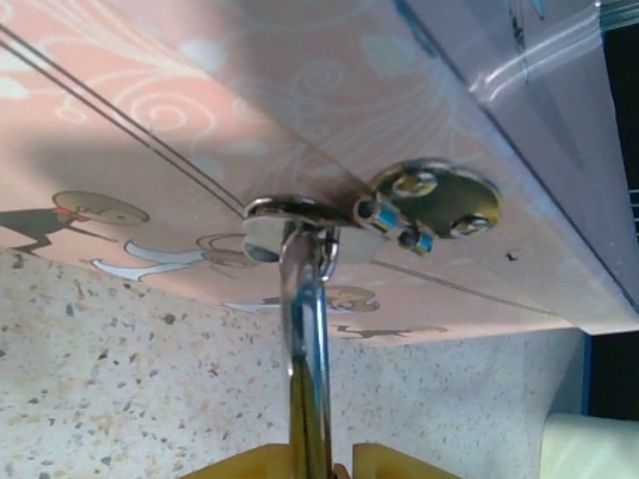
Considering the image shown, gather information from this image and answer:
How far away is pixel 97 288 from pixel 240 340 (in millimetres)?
55

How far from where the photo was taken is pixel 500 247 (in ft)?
0.287

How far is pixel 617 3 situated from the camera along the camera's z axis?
721 mm

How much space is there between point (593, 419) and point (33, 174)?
482mm

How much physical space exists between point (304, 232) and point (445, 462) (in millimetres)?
274

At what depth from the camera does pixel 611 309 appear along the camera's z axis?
12.6 cm

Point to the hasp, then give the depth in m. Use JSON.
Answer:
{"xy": [287, 211], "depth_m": 0.070}

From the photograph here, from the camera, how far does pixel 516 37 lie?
0.082 m

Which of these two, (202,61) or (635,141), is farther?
(635,141)

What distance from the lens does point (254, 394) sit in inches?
7.30

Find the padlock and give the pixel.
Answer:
(305, 343)

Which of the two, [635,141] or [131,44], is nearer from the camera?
[131,44]

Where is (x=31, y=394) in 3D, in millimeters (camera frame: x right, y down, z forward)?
(-69, 37, 127)

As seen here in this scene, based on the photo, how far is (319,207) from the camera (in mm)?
72

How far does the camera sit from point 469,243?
0.280ft

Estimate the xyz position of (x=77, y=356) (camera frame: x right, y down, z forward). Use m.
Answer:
(-0.061, 0.030, 0.136)

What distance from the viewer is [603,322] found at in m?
0.138

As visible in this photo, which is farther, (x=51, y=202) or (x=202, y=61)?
(x=51, y=202)

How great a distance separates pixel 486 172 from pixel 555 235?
26mm
